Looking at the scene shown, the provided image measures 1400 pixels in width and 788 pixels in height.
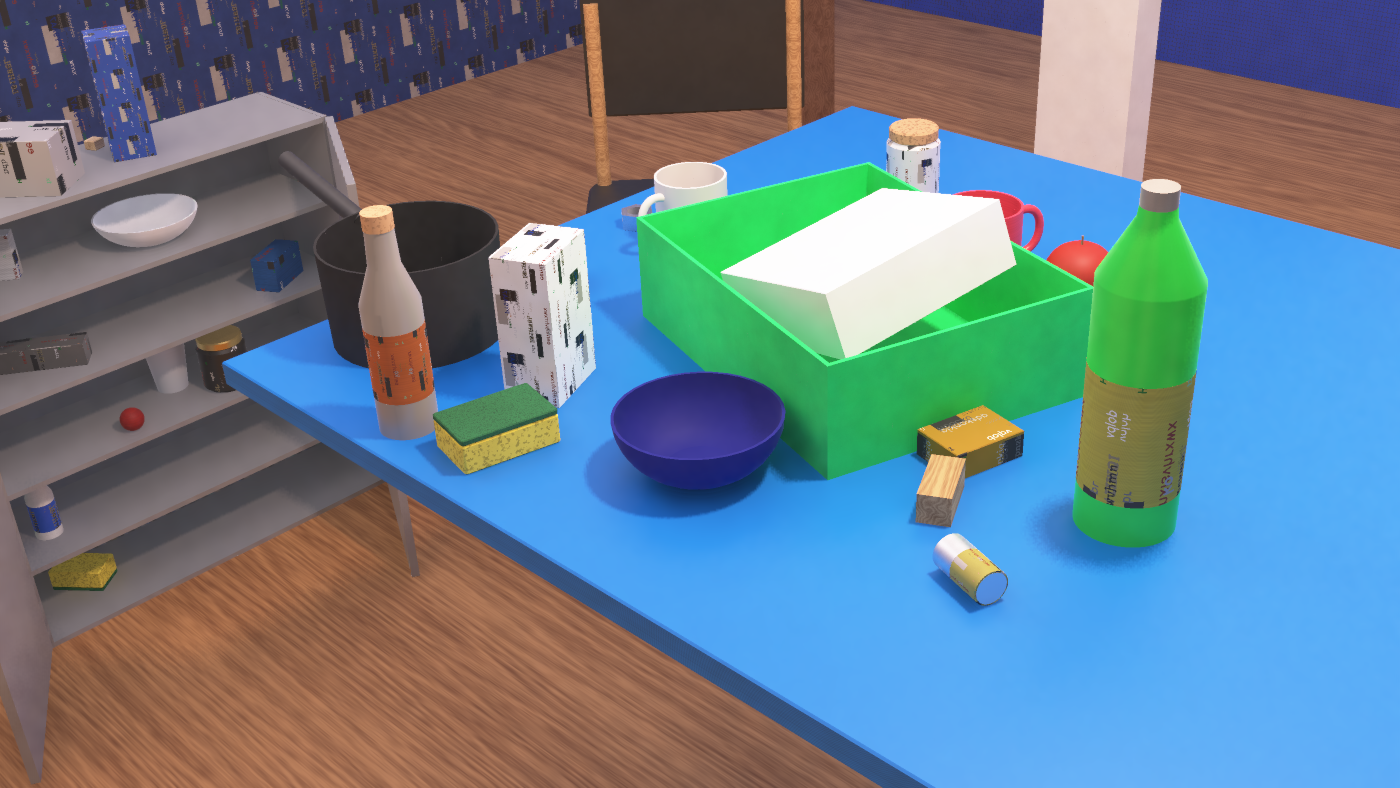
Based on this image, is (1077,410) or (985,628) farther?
(1077,410)

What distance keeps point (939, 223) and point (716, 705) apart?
1.112m

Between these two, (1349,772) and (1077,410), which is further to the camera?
(1077,410)

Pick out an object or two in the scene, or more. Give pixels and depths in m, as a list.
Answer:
- block (940, 490): 1.337 m
- pot (420, 247): 1.774 m

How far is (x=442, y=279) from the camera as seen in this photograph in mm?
1595

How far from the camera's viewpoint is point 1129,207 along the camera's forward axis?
1.935m

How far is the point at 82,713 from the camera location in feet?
7.927

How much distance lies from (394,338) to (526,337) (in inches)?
5.37

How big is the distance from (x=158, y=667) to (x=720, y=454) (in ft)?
4.740

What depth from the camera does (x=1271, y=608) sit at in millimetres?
1222

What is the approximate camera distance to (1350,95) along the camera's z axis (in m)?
4.628

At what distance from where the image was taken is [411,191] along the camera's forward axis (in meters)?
4.302

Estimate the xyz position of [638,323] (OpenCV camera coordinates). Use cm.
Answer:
(-6.9, -7.9, 171.1)

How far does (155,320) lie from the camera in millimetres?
2616

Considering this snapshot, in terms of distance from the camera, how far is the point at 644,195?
2040 millimetres

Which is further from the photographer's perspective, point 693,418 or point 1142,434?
point 693,418

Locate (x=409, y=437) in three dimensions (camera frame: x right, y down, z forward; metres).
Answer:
(-0.287, 0.043, 1.509)

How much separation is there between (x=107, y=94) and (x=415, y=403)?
4.011 feet
